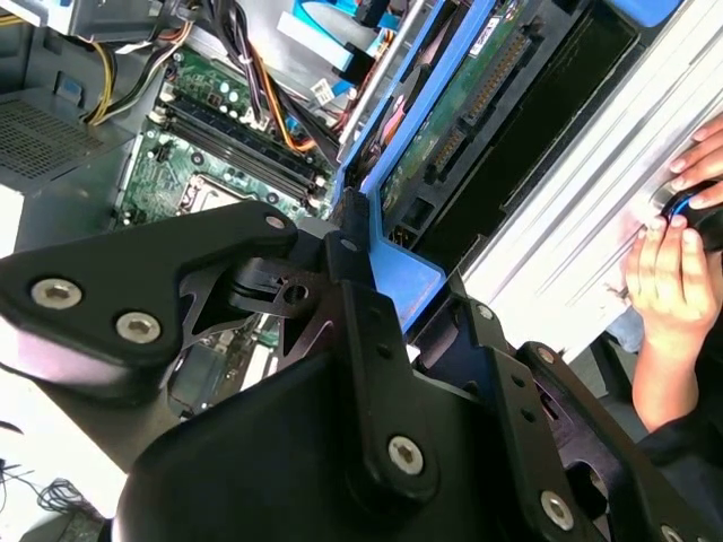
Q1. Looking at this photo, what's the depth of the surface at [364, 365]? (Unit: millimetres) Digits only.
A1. 75

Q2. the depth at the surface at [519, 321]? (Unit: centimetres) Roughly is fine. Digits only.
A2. 50

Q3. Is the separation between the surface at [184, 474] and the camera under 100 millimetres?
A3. yes

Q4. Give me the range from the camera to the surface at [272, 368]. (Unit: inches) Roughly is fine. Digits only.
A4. 19

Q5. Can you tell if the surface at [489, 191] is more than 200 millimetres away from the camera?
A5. no

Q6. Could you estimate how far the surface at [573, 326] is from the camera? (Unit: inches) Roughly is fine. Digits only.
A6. 20

